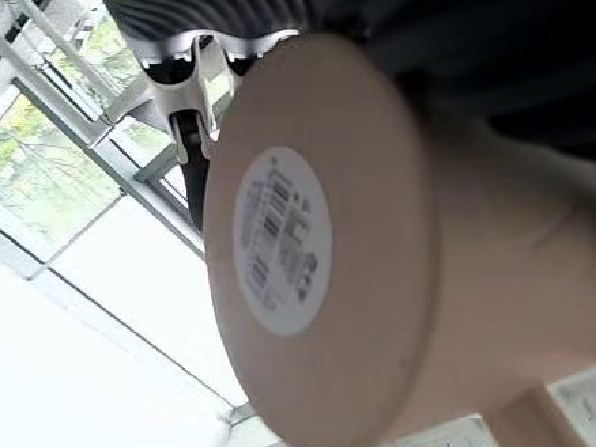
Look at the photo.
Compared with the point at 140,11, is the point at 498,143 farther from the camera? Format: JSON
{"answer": false}
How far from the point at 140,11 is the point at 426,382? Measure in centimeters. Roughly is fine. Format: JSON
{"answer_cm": 9}
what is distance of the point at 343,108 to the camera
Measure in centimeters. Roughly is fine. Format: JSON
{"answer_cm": 7}
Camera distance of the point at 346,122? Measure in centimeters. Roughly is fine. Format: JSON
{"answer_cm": 7}
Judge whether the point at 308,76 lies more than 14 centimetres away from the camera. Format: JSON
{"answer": false}
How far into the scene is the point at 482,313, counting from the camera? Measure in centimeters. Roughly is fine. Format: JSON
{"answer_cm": 7}
